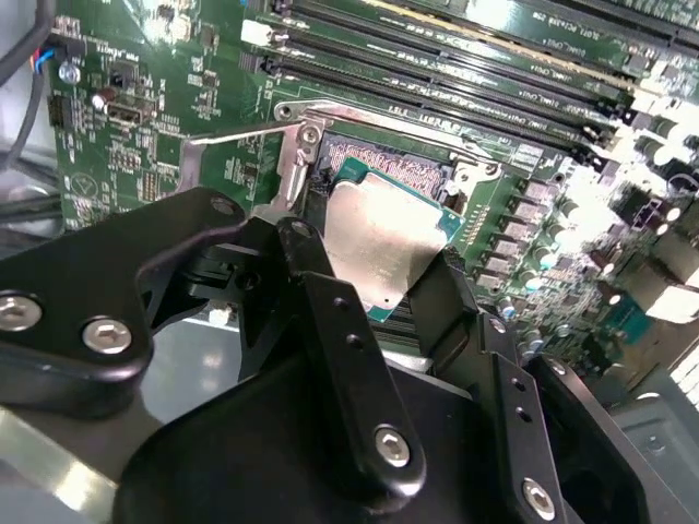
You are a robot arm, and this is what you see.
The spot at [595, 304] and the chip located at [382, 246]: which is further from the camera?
That would be the spot at [595, 304].
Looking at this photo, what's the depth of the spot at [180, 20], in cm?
Around 16.3 centimetres.
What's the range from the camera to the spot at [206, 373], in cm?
Looks like 21.1 centimetres.
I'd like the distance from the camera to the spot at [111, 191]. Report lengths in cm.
It's about 20.2 centimetres away.
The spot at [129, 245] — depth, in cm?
Roughly 8.0 centimetres.
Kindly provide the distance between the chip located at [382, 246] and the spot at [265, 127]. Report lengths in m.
Roughly 0.068 metres in a straight line.
